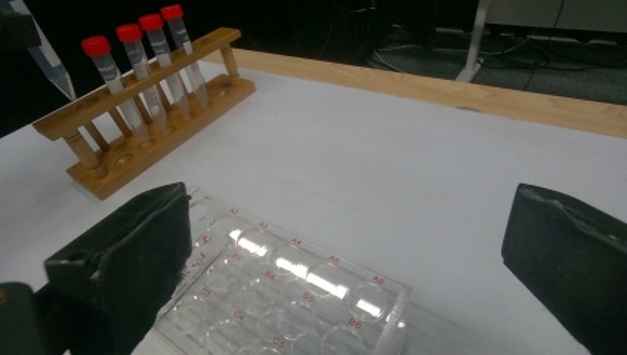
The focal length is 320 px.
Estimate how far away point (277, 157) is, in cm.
34.5
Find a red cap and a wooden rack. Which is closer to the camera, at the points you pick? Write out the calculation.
Red cap: at (96, 48), depth ≈ 29.2 cm
Wooden rack: at (107, 166), depth ≈ 34.8 cm
Comparison: 29.2 < 34.8
Closer to the camera: red cap
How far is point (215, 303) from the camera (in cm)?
15.8
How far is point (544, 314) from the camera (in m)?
0.199
